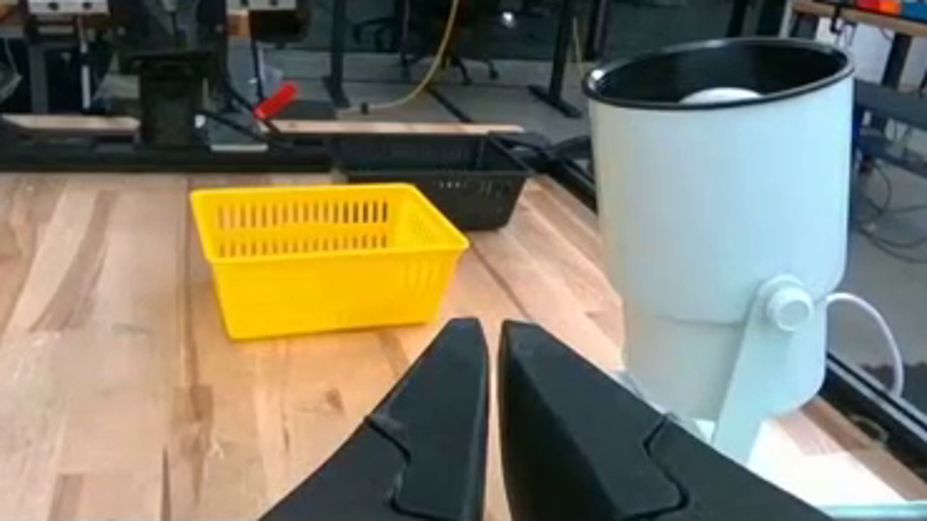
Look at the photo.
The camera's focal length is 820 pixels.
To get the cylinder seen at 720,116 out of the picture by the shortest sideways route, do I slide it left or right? right
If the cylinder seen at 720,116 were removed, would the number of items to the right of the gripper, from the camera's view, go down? yes
